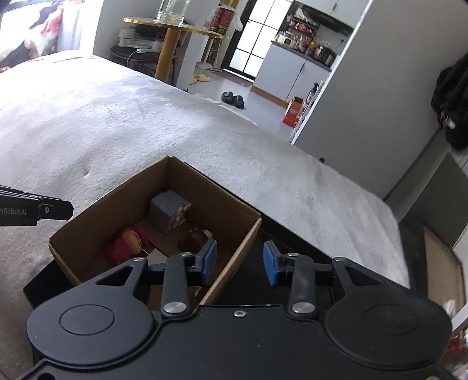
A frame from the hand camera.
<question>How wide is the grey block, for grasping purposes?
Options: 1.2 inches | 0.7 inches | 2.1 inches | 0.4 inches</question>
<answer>2.1 inches</answer>
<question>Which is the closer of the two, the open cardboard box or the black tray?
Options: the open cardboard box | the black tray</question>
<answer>the open cardboard box</answer>
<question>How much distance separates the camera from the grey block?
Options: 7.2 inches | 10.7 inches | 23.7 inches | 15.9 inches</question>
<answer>10.7 inches</answer>
